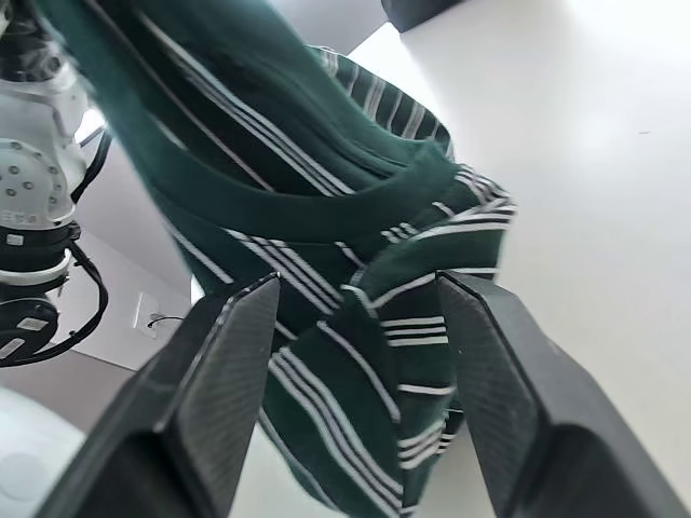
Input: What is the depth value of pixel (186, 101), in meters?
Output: The camera is 0.111m from pixel (186, 101).
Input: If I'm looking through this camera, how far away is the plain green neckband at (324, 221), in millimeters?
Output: The camera is 118mm from the plain green neckband at (324, 221).
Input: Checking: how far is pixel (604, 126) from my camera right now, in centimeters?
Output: Close to 22.3cm.
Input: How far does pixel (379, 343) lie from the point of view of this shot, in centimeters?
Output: Roughly 10.9cm.
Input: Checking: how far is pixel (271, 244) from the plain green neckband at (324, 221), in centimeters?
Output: The distance is about 2.1cm.
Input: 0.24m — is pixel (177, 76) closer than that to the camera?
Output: yes
